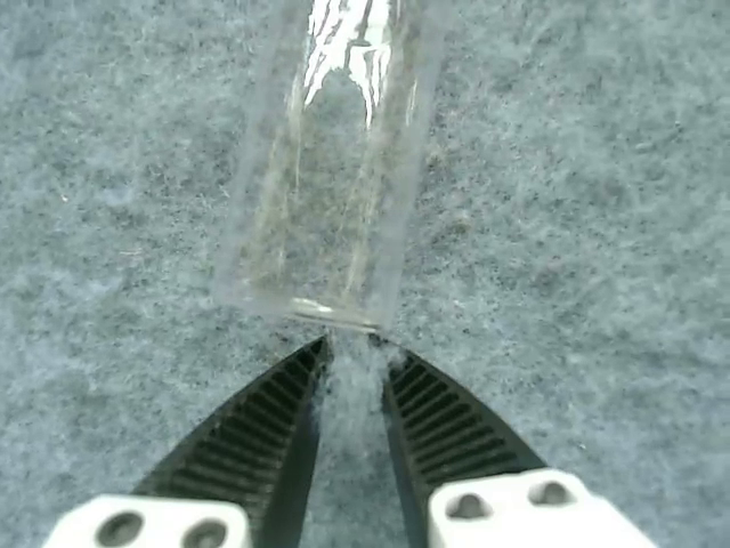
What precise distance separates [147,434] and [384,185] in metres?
0.090

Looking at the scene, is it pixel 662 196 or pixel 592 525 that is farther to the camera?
pixel 662 196

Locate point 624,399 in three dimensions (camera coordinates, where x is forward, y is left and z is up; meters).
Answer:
(0.129, -0.064, -0.032)

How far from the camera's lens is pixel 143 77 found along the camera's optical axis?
0.145 meters

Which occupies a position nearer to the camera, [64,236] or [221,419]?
[221,419]

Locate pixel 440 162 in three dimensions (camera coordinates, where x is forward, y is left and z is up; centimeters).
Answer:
(13.7, -2.0, 2.9)

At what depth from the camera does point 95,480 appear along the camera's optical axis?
0.135 meters

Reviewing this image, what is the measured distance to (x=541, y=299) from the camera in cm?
13.2

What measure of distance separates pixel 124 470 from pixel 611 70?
0.165 meters

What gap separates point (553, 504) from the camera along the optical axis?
0.078 meters

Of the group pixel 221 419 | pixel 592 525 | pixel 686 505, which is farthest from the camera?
pixel 686 505

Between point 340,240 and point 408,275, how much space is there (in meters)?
0.020

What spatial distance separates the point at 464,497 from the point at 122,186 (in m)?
0.119

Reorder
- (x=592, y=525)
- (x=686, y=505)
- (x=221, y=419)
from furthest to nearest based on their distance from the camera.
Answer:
1. (x=686, y=505)
2. (x=221, y=419)
3. (x=592, y=525)

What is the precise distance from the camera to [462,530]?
2.78 inches

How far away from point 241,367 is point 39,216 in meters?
0.070

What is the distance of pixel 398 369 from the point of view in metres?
0.118

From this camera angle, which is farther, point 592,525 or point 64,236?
point 64,236

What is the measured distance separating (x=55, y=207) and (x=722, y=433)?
0.183 m

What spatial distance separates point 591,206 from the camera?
134 millimetres

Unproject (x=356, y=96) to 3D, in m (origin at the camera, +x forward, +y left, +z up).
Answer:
(0.139, 0.003, 0.047)

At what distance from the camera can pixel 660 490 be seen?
0.126 metres

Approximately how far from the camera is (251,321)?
5.36 inches
